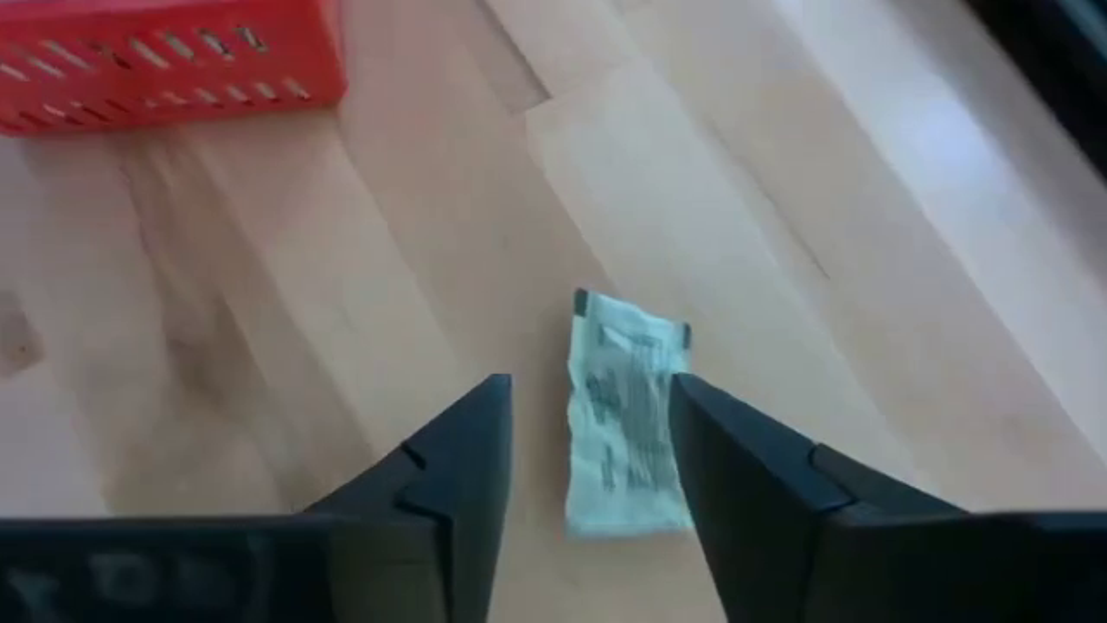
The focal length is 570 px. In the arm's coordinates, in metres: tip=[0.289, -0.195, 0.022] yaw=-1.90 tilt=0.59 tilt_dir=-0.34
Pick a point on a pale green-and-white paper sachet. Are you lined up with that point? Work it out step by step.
Pale green-and-white paper sachet: pixel (623, 412)
Going straight down, the gripper lands at: (593, 410)
Error right in the image ≈ 0.007 m
Error up in the image ≈ -0.001 m
Image right, in the arm's axes = (cos(yaw), sin(yaw)) = (cos(-1.90), sin(-1.90)) = (-0.323, -0.946)
Image up, in the arm's axes = (-sin(yaw), cos(yaw)) = (0.946, -0.323)
Move = error right × image right + error up × image up = 0.007 × (-0.323, -0.946) + (-0.001) × (0.946, -0.323) = (-0.003, -0.006) m
Goal = tip + move = (0.289, -0.195) + (-0.003, -0.006) = (0.286, -0.201) m
Distance to move = √((-0.003)² + (-0.006)²) = 0.007 m
Lined up (within 0.02 m)? 0.007 < 0.02, so yes
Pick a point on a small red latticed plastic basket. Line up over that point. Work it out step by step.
Small red latticed plastic basket: pixel (165, 61)
Going straight down, the gripper lands at: (593, 410)
Error right in the image ≈ -0.091 m
Error up in the image ≈ 0.069 m
Image right, in the arm's axes = (cos(yaw), sin(yaw)) = (cos(-1.90), sin(-1.90)) = (-0.323, -0.946)
Image up, in the arm's axes = (-sin(yaw), cos(yaw)) = (0.946, -0.323)
Move = error right × image right + error up × image up = -0.091 × (-0.323, -0.946) + 0.069 × (0.946, -0.323) = (0.095, 0.064) m
Goal = tip + move = (0.289, -0.195) + (0.095, 0.064) = (0.384, -0.131) m
Distance to move = √(0.095² + 0.064²) = 0.115 m
Lined up before the move (within 0.02 m)? 0.115 ≥ 0.02, so no
